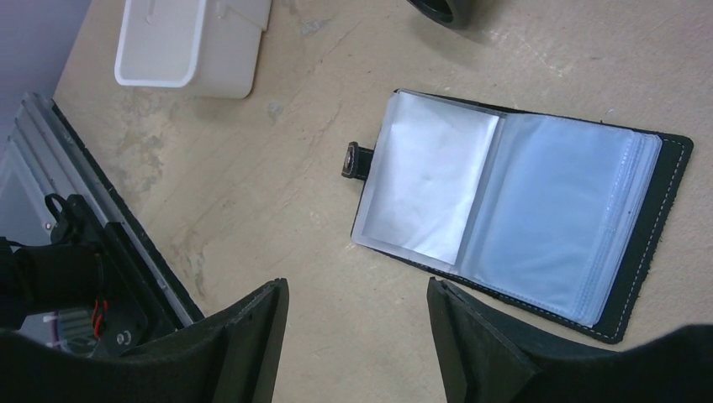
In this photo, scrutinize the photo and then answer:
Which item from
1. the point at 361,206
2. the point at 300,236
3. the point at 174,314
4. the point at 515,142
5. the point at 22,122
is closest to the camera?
the point at 515,142

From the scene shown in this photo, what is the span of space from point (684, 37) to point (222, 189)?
0.315 meters

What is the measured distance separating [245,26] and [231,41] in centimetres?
2.0

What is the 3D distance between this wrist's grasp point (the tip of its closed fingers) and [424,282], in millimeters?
90

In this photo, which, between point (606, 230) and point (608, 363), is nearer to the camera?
point (608, 363)

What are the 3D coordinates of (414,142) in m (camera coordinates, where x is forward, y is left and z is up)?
(0.217, -0.031, 0.038)

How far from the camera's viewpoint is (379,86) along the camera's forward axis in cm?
24.7

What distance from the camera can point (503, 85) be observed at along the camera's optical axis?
21.0 centimetres

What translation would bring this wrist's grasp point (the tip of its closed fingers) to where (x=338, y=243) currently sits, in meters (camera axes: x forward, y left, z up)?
(0.108, 0.015, 0.000)

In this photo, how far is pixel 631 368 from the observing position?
0.141ft

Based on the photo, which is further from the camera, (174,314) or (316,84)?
(174,314)

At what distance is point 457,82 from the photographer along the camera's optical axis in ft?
0.730

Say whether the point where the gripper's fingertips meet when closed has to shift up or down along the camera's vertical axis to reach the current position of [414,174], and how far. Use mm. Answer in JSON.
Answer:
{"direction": "up", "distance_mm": 45}

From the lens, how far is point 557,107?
19.7cm

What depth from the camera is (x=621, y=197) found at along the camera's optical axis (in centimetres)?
17.3

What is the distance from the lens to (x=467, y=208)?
0.690 ft

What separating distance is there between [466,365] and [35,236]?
57.6 cm

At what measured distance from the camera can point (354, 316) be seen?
24.7 cm

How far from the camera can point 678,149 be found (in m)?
0.167

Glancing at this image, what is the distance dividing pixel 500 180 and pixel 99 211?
0.407 metres

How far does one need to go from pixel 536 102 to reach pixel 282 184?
0.598 feet

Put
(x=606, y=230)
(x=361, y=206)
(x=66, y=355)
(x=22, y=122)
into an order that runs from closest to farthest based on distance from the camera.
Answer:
(x=66, y=355), (x=606, y=230), (x=361, y=206), (x=22, y=122)

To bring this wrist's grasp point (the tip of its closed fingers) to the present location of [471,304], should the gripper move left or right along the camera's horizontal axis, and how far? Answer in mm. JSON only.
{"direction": "right", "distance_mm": 33}

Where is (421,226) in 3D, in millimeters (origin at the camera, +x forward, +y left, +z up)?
(219, -35, -12)

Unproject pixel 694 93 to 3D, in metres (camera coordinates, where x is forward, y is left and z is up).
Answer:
(0.170, -0.156, 0.053)

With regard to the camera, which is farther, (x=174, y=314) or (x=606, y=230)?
(x=174, y=314)

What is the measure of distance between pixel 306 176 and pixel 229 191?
3.18 inches
